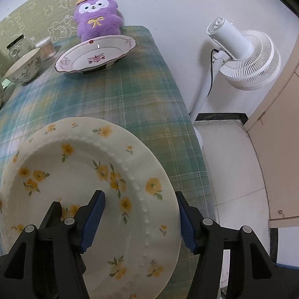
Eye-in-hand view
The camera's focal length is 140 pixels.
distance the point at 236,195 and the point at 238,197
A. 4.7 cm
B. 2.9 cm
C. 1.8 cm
C. 1.8 cm
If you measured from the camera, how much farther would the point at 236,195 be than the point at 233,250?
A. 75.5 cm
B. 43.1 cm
A. 75.5 cm
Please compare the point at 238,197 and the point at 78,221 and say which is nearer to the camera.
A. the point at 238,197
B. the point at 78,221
B. the point at 78,221
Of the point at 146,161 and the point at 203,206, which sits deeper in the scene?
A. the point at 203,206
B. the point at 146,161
A. the point at 203,206
